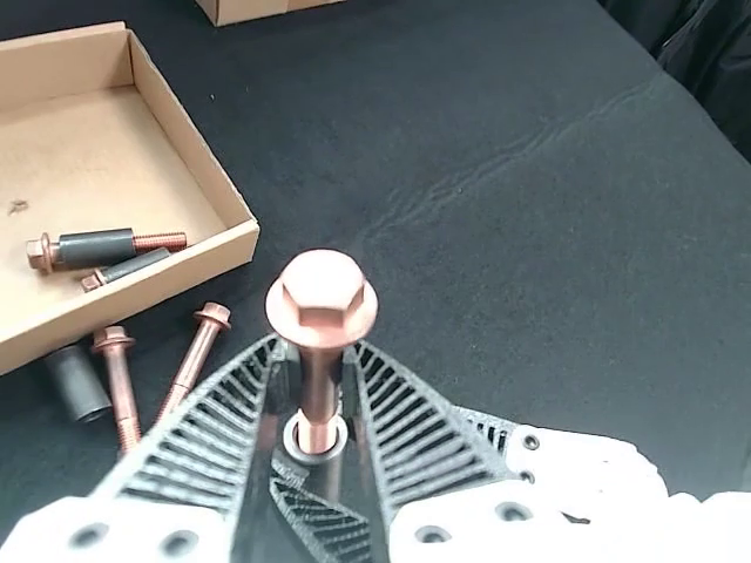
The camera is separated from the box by 31.4 cm.
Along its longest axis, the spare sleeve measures 3.7 cm.
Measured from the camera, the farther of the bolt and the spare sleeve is the spare sleeve.
